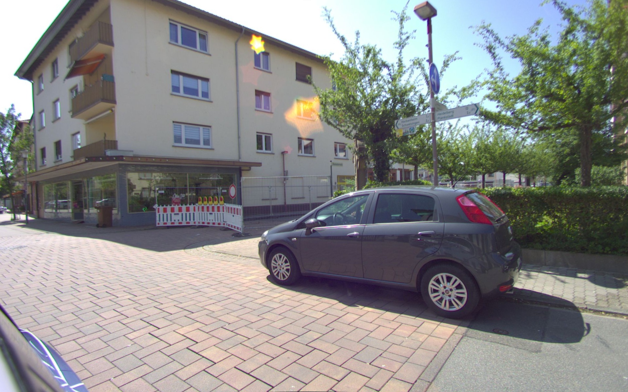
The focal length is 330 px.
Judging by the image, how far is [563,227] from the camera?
5.71 m

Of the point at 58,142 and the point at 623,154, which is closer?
the point at 58,142

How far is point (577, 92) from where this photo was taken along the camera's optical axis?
5.70 meters

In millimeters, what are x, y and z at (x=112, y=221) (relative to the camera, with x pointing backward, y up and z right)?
(-16742, -1317, -10113)

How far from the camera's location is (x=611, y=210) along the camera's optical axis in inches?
200

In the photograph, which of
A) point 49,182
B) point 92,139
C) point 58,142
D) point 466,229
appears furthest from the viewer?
point 49,182

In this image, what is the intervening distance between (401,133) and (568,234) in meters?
4.04

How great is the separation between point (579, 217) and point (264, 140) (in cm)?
1963

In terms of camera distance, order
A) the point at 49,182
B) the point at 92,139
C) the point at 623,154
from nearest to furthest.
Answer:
the point at 92,139 → the point at 49,182 → the point at 623,154

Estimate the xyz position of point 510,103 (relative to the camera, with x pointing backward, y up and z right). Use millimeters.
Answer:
(-5879, 1604, 3631)

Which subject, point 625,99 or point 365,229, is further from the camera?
point 625,99

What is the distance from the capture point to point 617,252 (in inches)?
194

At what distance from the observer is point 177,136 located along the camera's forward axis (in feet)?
62.5

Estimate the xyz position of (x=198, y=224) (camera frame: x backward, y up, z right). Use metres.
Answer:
(-15.11, -1.34, -5.12)

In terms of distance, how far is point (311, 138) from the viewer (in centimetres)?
2592

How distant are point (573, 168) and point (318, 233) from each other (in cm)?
3815

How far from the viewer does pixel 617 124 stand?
496cm

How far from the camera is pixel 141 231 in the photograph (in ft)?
48.5

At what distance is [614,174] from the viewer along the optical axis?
26.3 meters

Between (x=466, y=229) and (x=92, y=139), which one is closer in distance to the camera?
(x=466, y=229)

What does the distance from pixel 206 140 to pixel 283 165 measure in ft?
19.3

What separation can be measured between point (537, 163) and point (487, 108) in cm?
2334

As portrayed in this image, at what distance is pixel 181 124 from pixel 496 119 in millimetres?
16696
